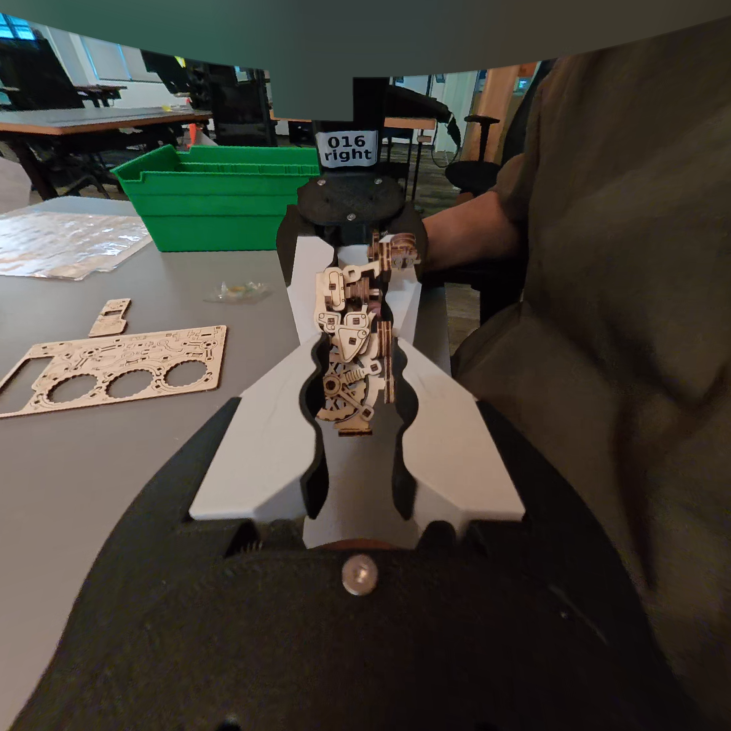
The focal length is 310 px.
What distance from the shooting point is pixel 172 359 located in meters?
0.273

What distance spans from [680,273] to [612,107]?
0.096 m

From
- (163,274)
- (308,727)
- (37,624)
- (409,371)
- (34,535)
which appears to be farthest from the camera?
(163,274)

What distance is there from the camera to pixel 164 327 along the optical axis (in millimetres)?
312

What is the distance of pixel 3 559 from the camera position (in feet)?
0.523

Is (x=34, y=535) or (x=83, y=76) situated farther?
(x=83, y=76)

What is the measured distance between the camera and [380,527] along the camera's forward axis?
178 mm

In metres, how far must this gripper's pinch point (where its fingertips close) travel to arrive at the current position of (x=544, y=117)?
0.213

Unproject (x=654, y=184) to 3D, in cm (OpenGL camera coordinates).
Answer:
(12.6, 7.9, -13.3)

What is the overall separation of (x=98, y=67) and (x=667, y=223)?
7754 millimetres

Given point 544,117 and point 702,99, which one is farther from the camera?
point 544,117

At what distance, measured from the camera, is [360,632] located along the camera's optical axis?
0.144 ft

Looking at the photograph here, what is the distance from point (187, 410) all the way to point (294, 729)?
236mm

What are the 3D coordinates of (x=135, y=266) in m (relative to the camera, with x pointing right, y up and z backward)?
(-0.304, 0.131, -0.405)

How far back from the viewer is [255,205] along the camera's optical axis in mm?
410

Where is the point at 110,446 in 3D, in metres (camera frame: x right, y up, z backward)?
(-0.174, -0.055, -0.210)

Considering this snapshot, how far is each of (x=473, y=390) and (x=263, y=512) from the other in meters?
0.222

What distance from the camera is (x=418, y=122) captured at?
132.4cm

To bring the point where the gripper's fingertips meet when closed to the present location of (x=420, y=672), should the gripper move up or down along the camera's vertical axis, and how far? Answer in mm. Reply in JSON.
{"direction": "down", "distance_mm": 55}

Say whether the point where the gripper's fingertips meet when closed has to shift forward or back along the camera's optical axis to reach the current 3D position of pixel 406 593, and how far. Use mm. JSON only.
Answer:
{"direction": "back", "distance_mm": 105}

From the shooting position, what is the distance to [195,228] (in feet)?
1.388

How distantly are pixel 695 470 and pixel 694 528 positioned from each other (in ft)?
0.071

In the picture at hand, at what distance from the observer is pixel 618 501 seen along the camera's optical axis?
0.148m

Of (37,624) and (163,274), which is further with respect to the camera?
(163,274)

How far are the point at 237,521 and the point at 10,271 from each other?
0.544m

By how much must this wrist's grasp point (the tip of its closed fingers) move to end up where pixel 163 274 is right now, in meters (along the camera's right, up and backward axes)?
(-0.259, 0.102, -0.240)

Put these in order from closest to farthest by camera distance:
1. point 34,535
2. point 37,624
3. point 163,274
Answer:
point 37,624 < point 34,535 < point 163,274
